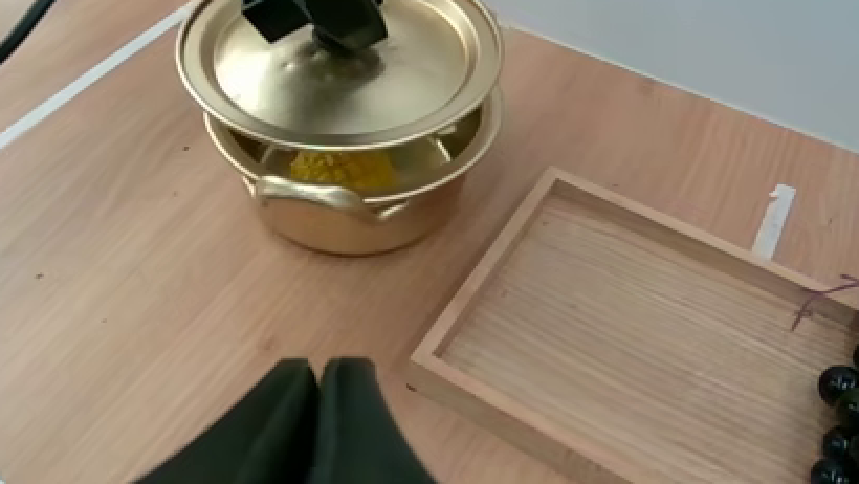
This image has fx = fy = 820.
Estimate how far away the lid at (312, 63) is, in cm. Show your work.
Actual size ≈ 16.8 cm
Edge pixels: (185, 83), (500, 34)
Apparent size = √((500 − 185)² + (83 − 34)²) = 319 px
Distance from the camera = focal length × actual size ÷ apparent size = 820 × 16.8 ÷ 319 = 43.2 cm
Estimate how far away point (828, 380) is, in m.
0.381
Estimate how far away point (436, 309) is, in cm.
44.2
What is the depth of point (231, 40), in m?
0.431
